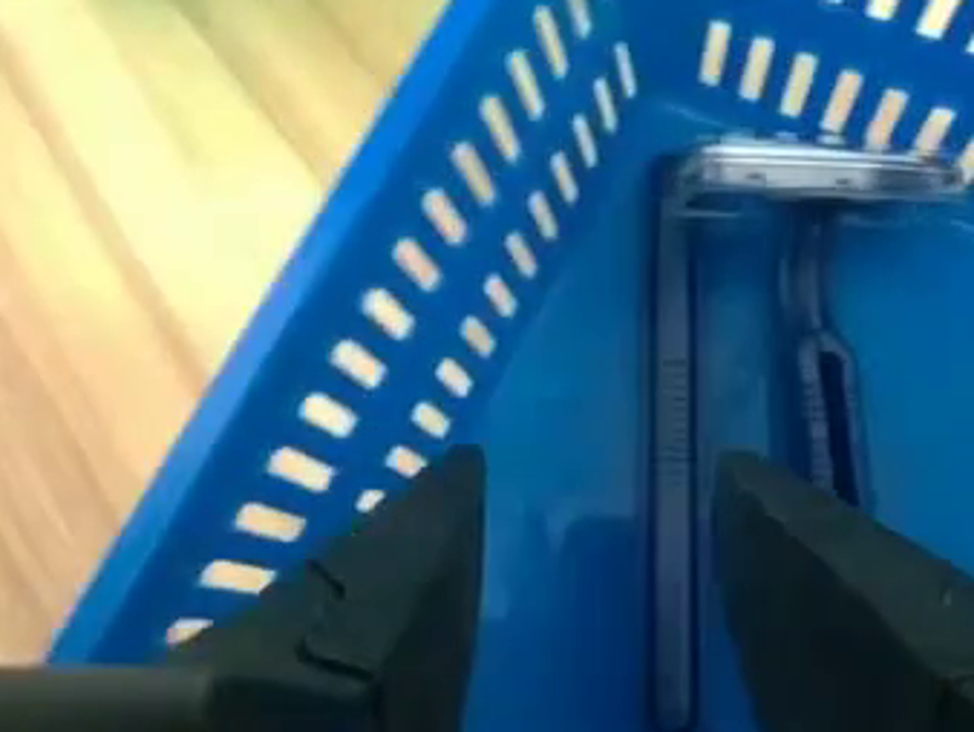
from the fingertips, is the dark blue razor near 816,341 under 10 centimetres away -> Yep
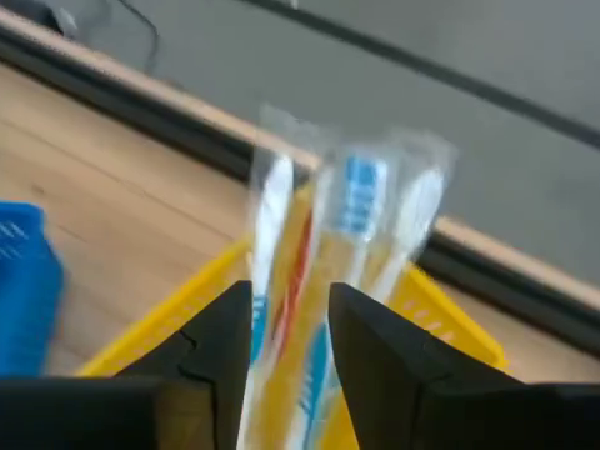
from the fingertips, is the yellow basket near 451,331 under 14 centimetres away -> Yep
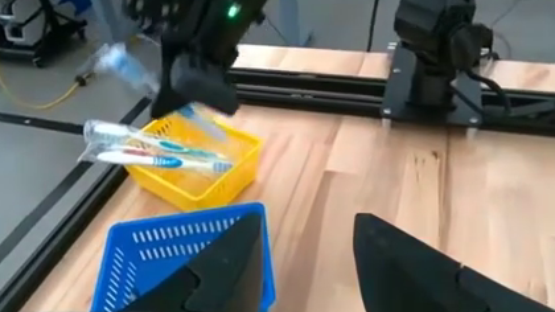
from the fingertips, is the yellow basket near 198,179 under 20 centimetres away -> Nope
